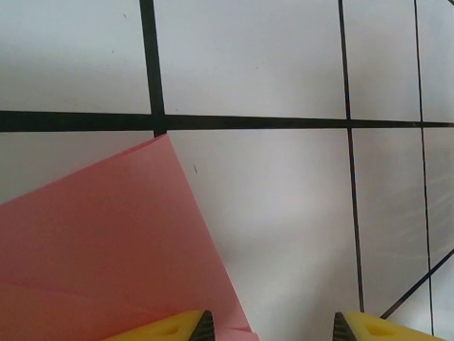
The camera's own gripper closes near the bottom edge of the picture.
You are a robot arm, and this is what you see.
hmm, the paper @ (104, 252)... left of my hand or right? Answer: Left
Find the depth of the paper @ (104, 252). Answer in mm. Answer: 80 millimetres
